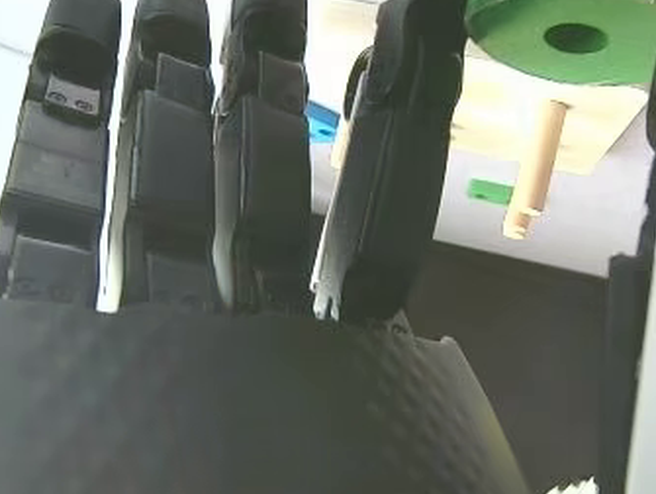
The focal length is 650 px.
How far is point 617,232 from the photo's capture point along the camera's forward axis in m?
0.510

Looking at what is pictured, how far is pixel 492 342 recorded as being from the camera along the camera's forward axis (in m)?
0.867

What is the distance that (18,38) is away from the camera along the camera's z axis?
401 mm

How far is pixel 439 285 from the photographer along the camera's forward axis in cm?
87.8

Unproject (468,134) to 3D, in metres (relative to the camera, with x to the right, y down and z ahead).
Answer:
(0.065, -0.052, 0.301)

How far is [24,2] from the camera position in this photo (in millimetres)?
334

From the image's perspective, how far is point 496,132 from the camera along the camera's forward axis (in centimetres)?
28.9

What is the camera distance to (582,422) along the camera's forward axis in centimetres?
85.1

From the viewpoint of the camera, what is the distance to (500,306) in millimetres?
867

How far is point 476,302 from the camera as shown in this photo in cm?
87.1
